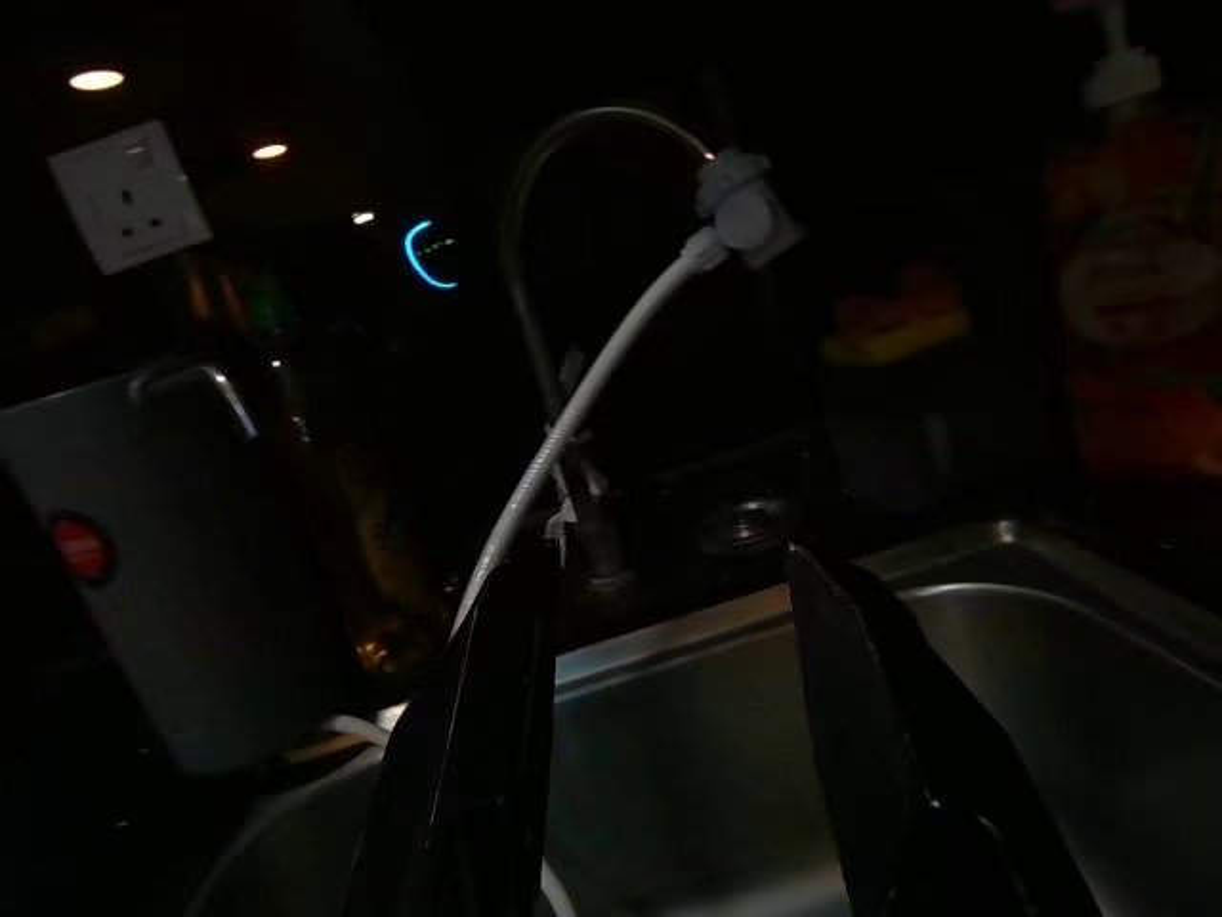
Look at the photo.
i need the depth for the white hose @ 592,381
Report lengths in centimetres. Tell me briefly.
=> Measured from the camera, the white hose @ 592,381 is 39.1 centimetres away.
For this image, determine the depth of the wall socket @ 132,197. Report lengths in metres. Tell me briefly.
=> The camera is separated from the wall socket @ 132,197 by 0.492 metres.
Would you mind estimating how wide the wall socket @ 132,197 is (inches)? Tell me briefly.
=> Side to side, the width of the wall socket @ 132,197 is about 3.1 inches.
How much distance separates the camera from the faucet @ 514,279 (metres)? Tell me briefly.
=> In camera coordinates, the faucet @ 514,279 has a depth of 0.465 metres.
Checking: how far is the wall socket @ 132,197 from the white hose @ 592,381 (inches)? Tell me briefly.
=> Between the wall socket @ 132,197 and the white hose @ 592,381, the distance is 13.3 inches.
